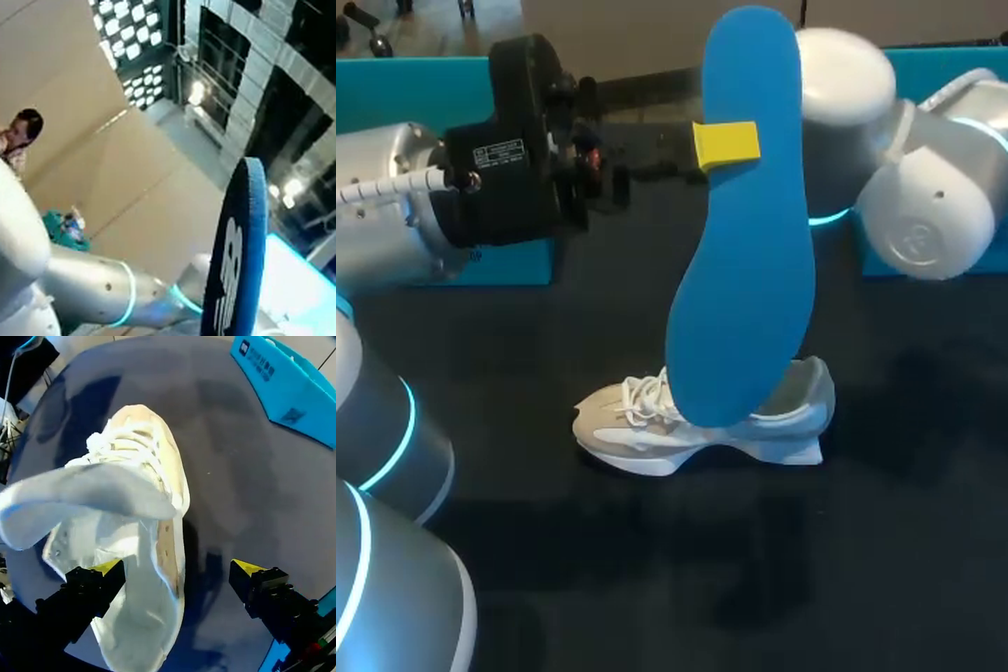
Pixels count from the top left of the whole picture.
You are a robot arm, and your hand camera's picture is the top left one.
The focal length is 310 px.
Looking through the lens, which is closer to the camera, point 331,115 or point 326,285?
point 326,285

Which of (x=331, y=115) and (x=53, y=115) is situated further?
(x=331, y=115)

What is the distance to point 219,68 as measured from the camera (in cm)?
741.3

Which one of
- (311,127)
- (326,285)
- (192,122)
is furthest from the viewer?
(192,122)

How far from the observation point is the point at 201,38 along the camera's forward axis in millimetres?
7254

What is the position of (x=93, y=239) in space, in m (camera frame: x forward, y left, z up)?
(2.328, 0.595, -0.533)

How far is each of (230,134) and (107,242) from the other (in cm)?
652.1

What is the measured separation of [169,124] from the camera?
352.48 inches

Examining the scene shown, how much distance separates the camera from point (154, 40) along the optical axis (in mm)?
7614

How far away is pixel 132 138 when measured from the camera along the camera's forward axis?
2.739m

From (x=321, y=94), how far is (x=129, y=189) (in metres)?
4.450

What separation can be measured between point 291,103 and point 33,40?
18.109 feet

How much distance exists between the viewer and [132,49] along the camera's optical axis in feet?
24.158

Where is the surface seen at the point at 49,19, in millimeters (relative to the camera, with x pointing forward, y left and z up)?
(1940, 889, 1076)

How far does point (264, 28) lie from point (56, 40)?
15.077ft

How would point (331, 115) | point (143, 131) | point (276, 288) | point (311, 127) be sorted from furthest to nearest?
point (311, 127), point (331, 115), point (143, 131), point (276, 288)

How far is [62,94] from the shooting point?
245.9 cm

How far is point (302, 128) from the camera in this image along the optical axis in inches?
245.62

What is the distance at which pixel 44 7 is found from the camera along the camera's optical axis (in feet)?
6.042

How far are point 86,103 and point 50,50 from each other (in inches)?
25.64

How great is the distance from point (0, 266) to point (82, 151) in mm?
2689

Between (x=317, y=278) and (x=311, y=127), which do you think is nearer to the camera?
(x=317, y=278)

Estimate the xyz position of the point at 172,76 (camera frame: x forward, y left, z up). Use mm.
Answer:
(8841, -47, 2661)
